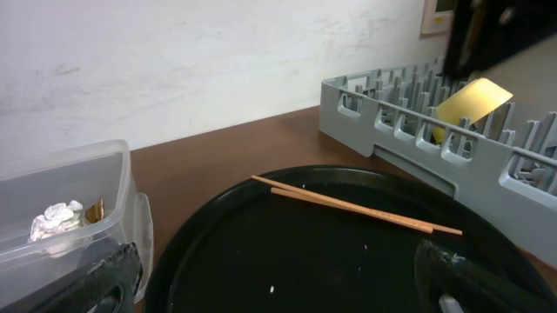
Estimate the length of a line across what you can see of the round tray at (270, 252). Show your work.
True span ≈ 35.9 cm
Edges: (173, 239), (506, 239)
Span in pixels = 506 - 173 = 333 px
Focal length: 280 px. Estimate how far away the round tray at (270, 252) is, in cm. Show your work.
Distance from the camera = focal length · true span / span in pixels = 280 · 35.9 / 333 = 30.2 cm
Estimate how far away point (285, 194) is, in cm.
39.5
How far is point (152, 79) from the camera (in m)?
0.539
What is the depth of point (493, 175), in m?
0.315
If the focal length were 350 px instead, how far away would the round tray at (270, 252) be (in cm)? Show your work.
Distance from the camera = focal length · true span / span in pixels = 350 · 35.9 / 333 = 37.7 cm
